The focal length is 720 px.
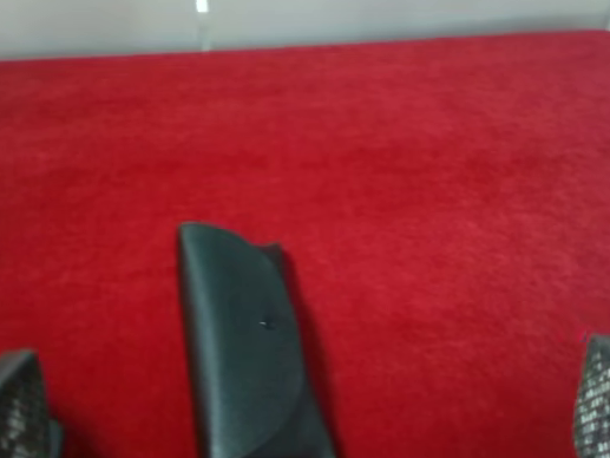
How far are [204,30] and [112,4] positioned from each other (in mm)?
85

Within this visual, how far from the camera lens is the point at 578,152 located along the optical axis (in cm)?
56.6

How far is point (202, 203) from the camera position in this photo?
521mm

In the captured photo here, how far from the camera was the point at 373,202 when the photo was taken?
0.52 metres

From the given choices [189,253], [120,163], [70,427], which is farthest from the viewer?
[120,163]

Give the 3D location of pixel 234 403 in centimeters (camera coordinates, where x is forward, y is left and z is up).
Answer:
(37.3, 3.7, -9.0)

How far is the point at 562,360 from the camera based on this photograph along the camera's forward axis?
0.44m

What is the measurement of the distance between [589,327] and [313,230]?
0.19m

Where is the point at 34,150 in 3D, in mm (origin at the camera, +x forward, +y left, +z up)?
(557, 210, 61)

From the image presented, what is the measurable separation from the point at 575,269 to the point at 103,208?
329 millimetres

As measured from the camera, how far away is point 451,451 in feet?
1.31

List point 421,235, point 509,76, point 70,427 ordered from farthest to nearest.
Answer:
point 509,76, point 421,235, point 70,427

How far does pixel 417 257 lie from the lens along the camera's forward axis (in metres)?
0.49

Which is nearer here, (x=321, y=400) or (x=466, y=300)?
(x=321, y=400)

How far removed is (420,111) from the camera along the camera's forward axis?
596 mm

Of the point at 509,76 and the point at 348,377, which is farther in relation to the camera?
the point at 509,76

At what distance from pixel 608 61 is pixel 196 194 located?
1.277 feet

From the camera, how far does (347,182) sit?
537 millimetres

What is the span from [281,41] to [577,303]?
0.37 metres

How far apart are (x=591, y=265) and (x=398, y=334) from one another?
0.15m

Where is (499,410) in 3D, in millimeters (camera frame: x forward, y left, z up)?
(416, -110, -102)

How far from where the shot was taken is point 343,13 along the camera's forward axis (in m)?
0.67

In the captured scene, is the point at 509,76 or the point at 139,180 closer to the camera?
the point at 139,180
